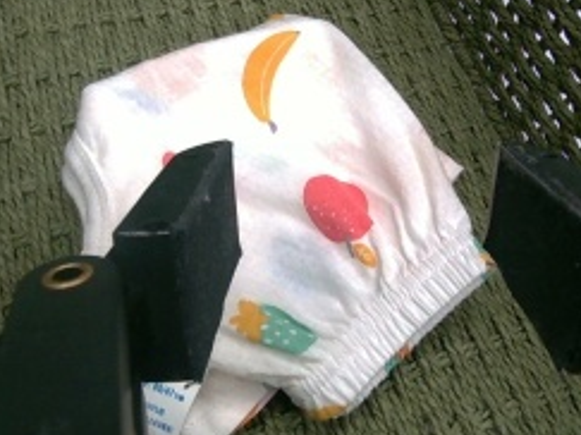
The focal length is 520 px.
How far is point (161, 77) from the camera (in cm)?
19.6
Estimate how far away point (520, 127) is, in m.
0.244
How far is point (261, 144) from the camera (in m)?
0.208
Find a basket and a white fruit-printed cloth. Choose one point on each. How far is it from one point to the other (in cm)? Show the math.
Basket: at (570, 41), depth ≈ 20.2 cm
White fruit-printed cloth: at (364, 264), depth ≈ 19.2 cm
Difference in the image plane ≈ 11.8 cm
Depth difference = 20.2 - 19.2 = 1.0 cm
Straight-line distance = √(difference in the image plane² + depth difference²) = √(11.8² + 1.0²) = 11.8 cm
